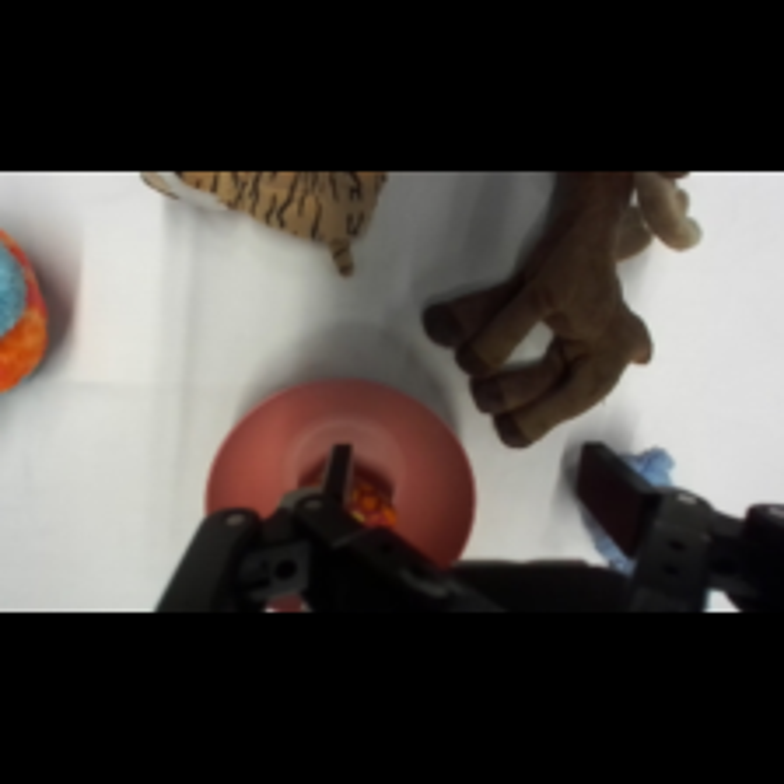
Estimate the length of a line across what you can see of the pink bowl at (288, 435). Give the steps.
Real size ≈ 16.3 cm
Opposite edges: (234, 435), (473, 489)
Apparent size = sqrt((473 - 234)^2 + (489 - 435)^2) = 245 px
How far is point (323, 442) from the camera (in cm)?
32.6
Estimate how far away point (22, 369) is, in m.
0.263
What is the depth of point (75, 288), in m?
0.295
